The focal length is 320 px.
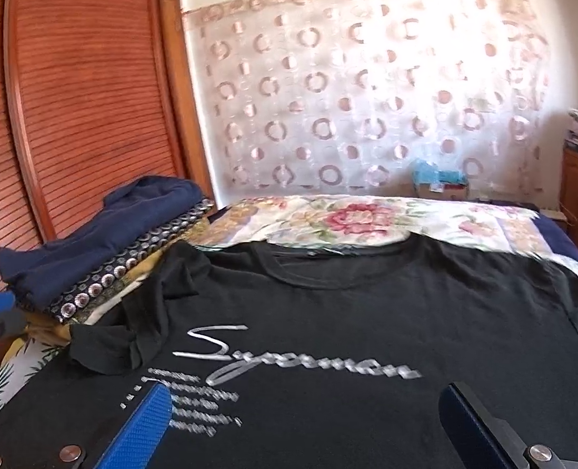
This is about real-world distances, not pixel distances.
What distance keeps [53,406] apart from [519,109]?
2268 millimetres

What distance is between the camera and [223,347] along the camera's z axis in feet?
0.95

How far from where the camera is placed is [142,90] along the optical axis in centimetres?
109.8

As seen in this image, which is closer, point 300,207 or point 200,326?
point 200,326

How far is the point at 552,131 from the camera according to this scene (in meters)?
1.46

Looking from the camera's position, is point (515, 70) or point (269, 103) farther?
point (269, 103)

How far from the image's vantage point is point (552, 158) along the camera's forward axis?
1.52 m

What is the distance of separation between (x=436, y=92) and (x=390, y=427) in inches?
77.94

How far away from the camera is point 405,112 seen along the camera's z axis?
180.9 centimetres

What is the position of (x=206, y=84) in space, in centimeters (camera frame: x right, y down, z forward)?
(-59.2, -109.9, 210.9)

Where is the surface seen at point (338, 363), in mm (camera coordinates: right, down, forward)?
(41, 106, 251)

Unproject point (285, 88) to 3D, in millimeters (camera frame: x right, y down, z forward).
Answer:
(-33, -969, 1976)

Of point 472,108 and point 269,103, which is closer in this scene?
point 472,108

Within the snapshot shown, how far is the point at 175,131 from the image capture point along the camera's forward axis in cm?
128.7

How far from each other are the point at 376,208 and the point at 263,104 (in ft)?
3.93

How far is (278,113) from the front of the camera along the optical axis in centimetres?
206.6

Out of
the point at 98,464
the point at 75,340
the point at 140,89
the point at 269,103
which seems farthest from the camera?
the point at 269,103

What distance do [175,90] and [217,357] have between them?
129.6 centimetres

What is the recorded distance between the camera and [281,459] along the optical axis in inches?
6.92

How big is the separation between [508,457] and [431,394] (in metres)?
0.17

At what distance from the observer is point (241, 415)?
8.48 inches

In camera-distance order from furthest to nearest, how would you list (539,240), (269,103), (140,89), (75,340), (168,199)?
(269,103), (140,89), (539,240), (168,199), (75,340)

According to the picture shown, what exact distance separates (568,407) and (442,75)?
1.97 m
